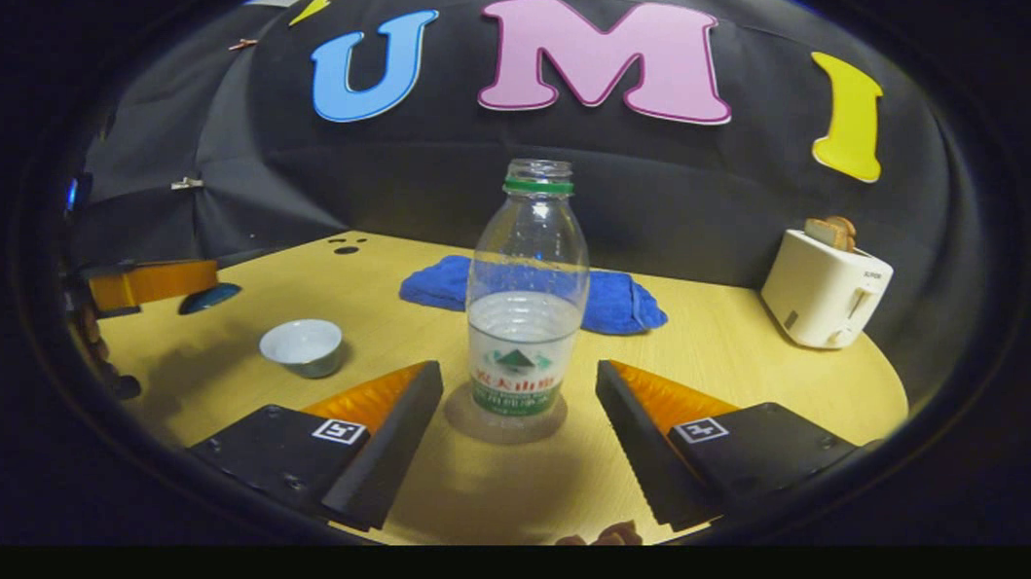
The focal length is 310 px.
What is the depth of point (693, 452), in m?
0.060
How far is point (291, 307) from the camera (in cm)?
35.0
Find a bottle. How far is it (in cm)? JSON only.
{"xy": [529, 266], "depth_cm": 14.3}
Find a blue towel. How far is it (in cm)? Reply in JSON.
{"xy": [623, 312], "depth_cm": 35.0}
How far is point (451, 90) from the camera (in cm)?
42.7
